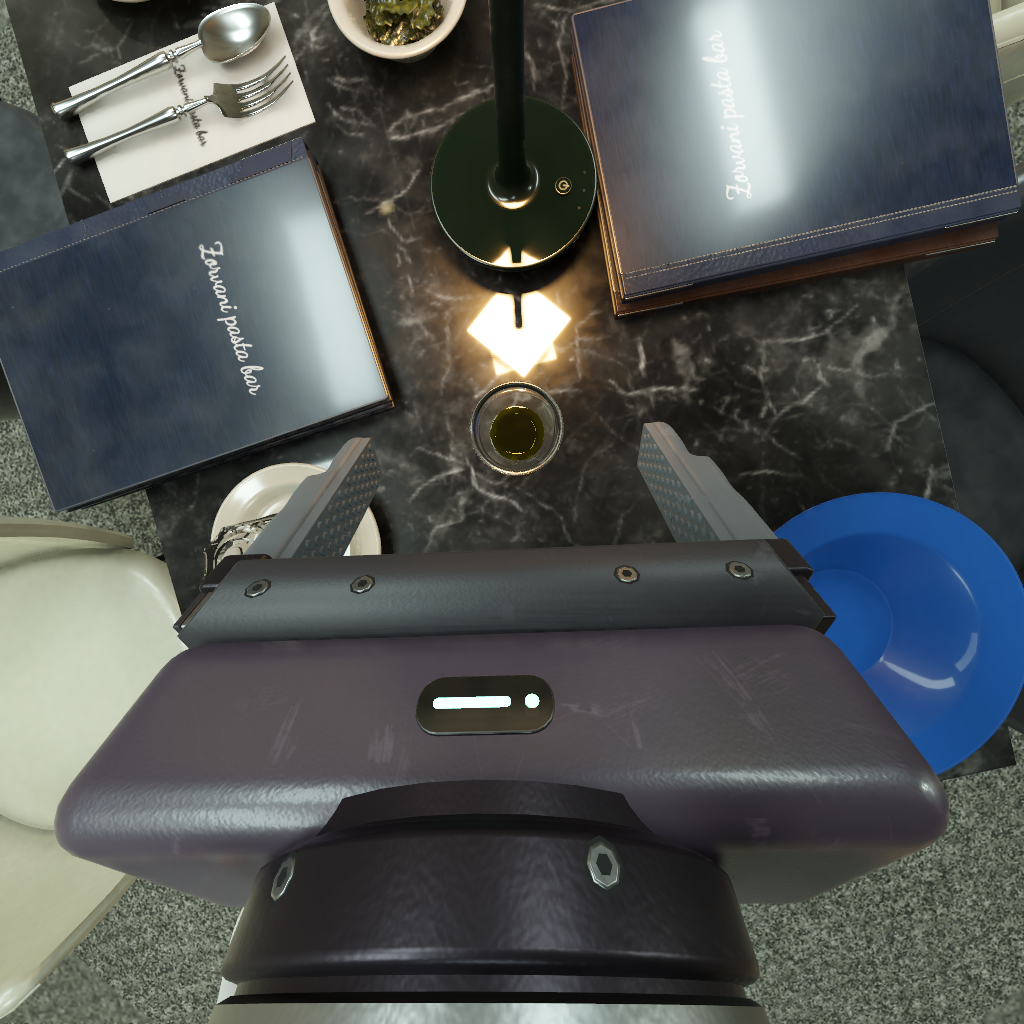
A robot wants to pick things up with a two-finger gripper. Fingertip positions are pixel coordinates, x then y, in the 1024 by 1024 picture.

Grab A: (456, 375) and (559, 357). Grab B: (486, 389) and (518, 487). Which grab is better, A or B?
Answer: B

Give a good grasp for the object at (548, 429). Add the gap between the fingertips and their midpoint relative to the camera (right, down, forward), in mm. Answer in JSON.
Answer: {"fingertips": [[466, 441], [567, 428]], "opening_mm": 90, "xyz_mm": [4, -68, 337]}

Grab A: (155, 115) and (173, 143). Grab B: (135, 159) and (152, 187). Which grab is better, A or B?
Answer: A

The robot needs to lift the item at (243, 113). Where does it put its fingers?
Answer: [[177, 94], [204, 143]]

